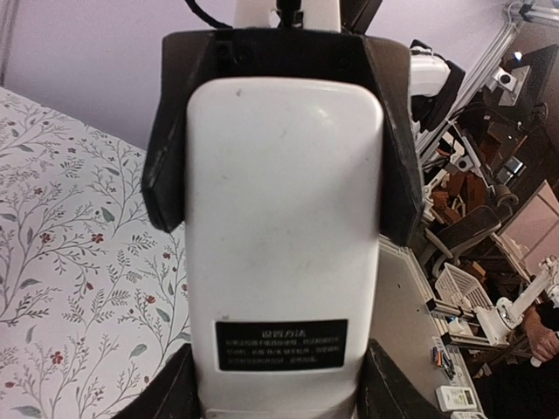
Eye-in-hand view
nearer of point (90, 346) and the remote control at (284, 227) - The remote control at (284, 227).
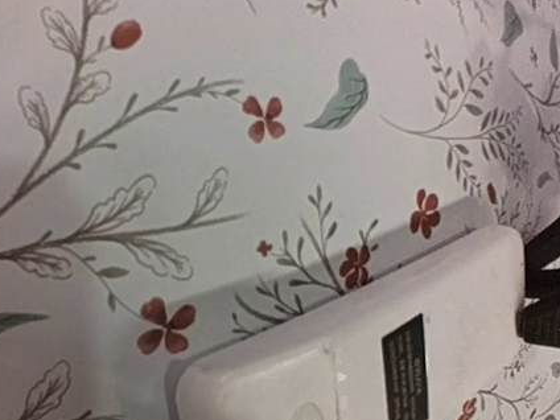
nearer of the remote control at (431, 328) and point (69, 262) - Point (69, 262).
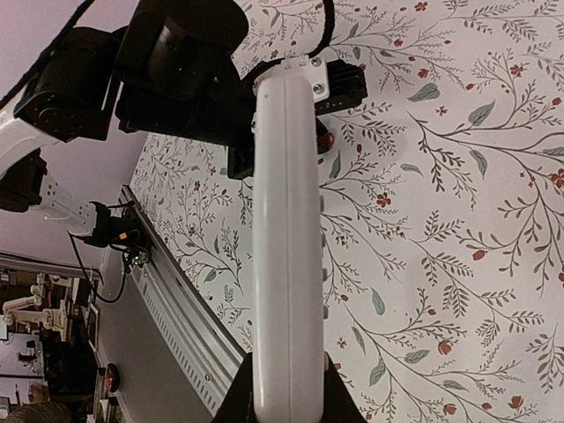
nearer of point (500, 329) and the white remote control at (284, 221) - The white remote control at (284, 221).
